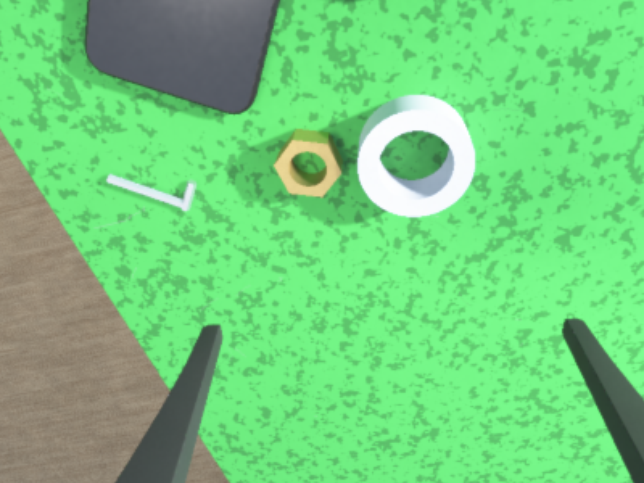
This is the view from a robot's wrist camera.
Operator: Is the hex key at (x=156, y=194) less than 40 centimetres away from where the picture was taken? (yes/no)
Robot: yes
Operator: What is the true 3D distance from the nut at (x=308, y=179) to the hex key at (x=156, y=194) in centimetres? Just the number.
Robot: 7.4
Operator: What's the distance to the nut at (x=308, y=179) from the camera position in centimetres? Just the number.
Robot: 25.2
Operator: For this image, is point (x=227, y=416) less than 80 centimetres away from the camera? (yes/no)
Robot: yes
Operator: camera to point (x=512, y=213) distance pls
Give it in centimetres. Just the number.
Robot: 26.1
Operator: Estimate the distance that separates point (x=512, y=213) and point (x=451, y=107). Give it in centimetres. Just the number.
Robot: 6.2
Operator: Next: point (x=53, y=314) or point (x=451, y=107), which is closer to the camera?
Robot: point (x=451, y=107)
